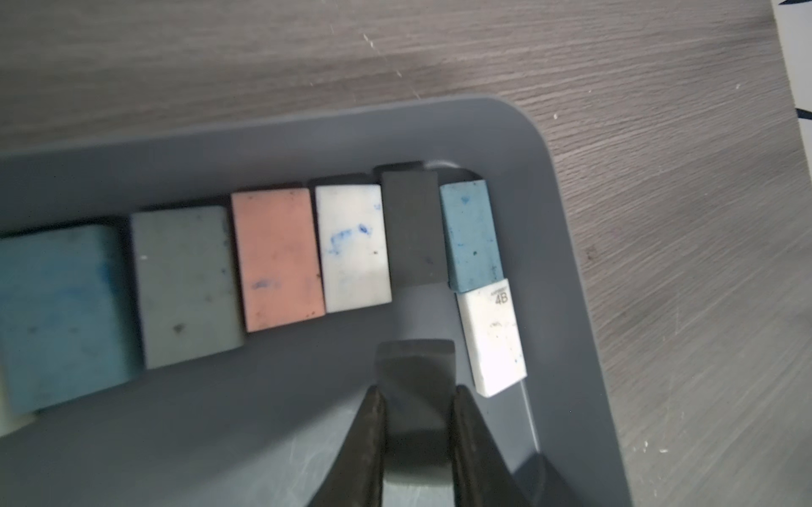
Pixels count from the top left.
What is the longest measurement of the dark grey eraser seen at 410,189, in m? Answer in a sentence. The physical length of the dark grey eraser seen at 410,189 comes to roughly 0.044 m.
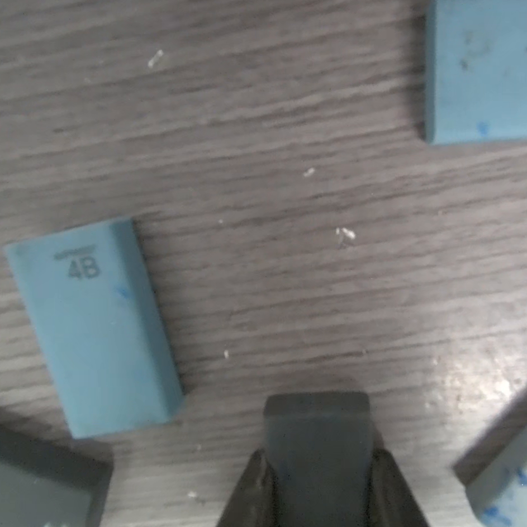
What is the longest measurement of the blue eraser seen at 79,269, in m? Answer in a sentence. The physical length of the blue eraser seen at 79,269 comes to roughly 0.042 m.
